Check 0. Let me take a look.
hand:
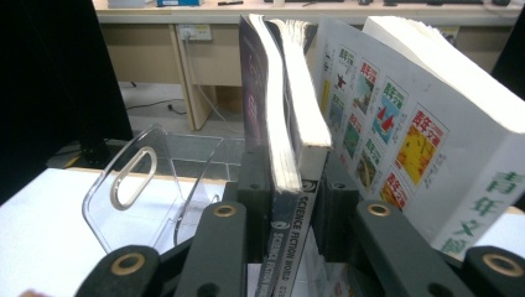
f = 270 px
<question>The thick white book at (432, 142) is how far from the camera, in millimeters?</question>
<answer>111 millimeters</answer>
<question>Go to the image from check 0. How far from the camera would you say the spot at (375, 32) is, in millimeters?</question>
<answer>194 millimeters</answer>
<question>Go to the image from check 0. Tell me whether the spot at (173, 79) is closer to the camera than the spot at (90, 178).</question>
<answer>no</answer>
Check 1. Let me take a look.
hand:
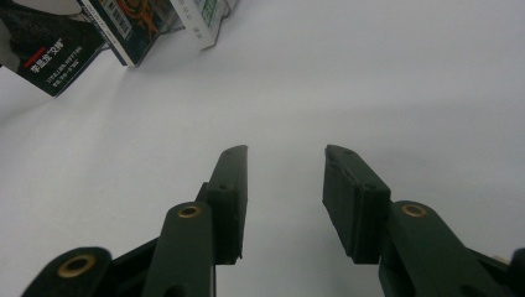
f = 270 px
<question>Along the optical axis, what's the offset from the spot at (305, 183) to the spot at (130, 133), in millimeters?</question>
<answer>79 millimeters</answer>
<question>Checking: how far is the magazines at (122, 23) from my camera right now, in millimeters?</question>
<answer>258 millimeters</answer>
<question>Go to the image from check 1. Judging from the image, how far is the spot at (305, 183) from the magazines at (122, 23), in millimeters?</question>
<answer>240 millimeters</answer>
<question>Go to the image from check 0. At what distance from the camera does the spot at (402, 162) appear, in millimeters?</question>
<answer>133 millimeters</answer>
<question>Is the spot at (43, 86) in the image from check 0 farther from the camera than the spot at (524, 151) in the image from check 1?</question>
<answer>yes</answer>
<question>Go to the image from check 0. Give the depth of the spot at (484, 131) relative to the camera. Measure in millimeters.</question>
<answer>85 millimeters</answer>
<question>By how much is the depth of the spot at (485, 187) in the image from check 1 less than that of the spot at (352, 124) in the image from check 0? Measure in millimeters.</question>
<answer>82 millimeters</answer>
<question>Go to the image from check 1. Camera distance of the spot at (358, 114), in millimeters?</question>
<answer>153 millimeters</answer>
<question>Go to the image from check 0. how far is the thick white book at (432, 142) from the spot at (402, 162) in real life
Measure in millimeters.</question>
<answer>24 millimeters</answer>
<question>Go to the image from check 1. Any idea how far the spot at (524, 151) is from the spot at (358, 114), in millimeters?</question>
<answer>72 millimeters</answer>
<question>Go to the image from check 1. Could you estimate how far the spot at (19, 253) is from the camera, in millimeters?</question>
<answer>190 millimeters</answer>
